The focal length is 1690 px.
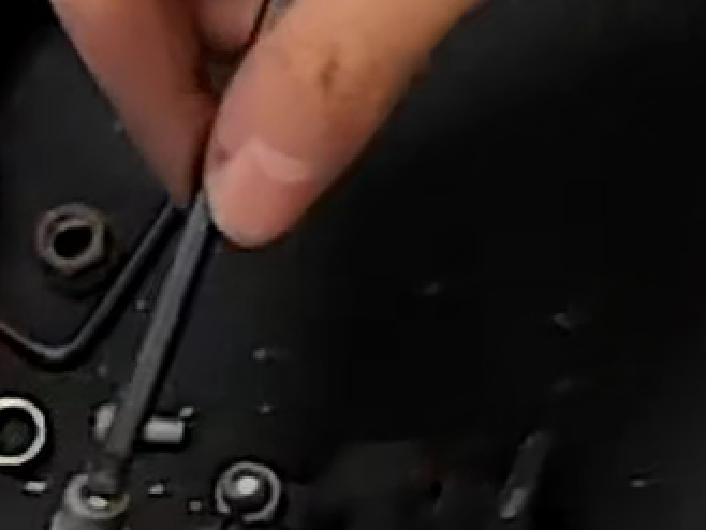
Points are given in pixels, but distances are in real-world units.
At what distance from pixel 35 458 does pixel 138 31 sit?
13.2 centimetres

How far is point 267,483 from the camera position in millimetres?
322

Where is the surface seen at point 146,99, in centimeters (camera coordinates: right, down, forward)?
(-2.9, -2.4, 24.4)

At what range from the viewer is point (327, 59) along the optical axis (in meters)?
0.227

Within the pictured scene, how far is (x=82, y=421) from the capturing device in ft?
1.143

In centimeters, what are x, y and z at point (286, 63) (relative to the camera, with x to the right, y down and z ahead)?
(-0.9, -2.7, 23.1)

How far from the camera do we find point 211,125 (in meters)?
0.248

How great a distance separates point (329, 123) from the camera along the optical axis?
234mm

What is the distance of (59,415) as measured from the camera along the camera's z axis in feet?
1.146

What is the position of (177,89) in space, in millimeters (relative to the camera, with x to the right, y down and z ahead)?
(-25, -25, 245)

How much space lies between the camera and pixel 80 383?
351 mm

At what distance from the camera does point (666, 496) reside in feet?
1.110

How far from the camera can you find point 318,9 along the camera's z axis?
22.7 centimetres
